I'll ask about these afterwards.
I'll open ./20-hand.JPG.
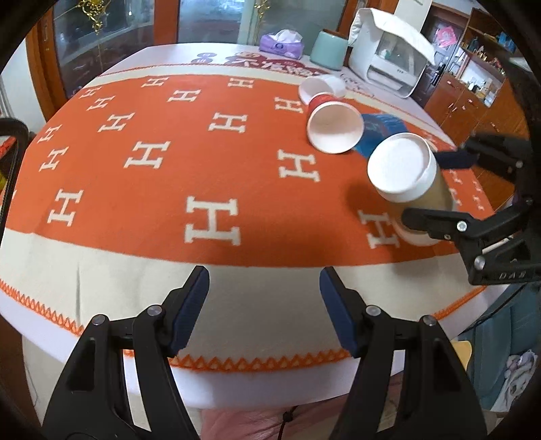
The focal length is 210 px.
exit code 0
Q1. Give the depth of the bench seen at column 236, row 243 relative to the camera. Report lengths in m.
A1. 0.171 metres

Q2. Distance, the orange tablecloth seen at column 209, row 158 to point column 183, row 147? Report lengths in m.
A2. 0.039 metres

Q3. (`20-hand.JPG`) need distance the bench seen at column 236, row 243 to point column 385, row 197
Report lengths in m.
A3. 0.126 metres

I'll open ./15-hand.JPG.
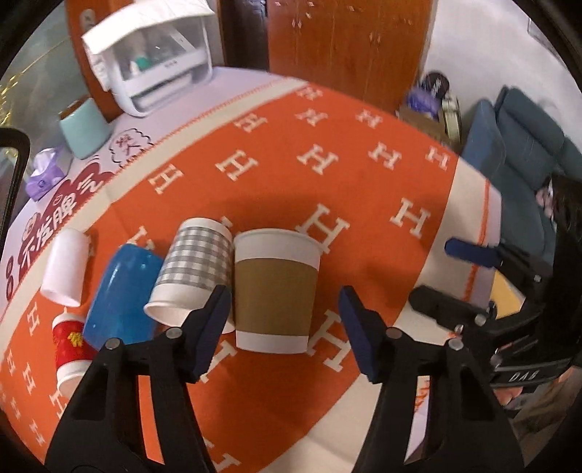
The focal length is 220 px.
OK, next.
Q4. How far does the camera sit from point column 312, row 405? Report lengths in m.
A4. 0.147 metres

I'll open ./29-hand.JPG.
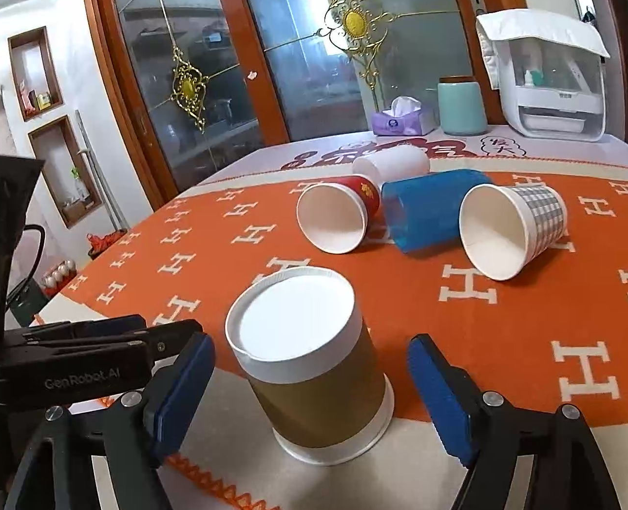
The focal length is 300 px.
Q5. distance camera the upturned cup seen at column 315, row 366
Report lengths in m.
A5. 0.099 metres

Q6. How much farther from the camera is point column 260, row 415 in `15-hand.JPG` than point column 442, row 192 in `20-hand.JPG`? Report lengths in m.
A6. 0.026 metres

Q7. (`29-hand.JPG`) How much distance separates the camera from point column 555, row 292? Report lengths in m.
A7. 0.173 metres

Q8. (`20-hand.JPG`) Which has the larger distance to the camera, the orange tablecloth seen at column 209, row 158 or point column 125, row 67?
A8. Point column 125, row 67

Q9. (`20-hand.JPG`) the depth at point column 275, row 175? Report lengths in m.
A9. 0.221 metres

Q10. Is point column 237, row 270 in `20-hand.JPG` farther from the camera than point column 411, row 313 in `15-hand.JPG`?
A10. No

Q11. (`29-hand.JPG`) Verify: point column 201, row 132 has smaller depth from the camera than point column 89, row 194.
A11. Yes

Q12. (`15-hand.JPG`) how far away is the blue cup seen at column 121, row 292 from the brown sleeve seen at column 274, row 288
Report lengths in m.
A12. 0.130 metres

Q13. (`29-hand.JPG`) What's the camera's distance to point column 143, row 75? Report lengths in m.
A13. 1.032 metres

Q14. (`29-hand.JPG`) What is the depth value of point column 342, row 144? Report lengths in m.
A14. 0.730 metres

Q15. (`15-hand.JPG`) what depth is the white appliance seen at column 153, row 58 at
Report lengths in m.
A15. 0.342 metres

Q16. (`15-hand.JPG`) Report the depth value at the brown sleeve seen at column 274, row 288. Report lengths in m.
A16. 0.147 metres

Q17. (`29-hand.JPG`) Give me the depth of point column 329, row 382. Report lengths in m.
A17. 0.104 metres

